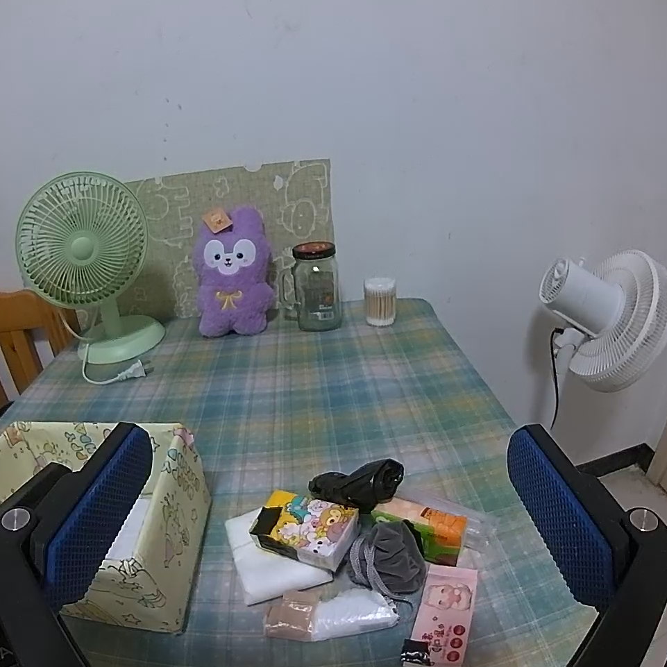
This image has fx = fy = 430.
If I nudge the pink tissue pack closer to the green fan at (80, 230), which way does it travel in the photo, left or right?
Left
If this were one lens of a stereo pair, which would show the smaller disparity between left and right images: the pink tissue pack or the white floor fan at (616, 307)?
The white floor fan
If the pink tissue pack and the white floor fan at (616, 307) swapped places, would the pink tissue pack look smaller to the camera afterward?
Yes
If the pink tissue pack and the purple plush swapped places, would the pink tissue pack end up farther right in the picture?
No
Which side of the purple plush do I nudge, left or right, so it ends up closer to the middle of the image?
Left
